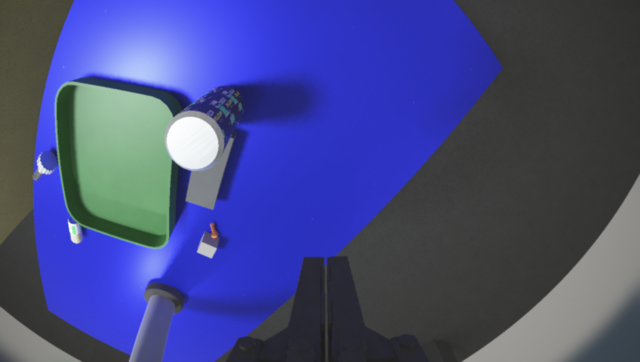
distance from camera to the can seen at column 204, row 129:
19 centimetres.
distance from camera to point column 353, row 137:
36 centimetres.
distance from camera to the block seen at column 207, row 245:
38 centimetres.
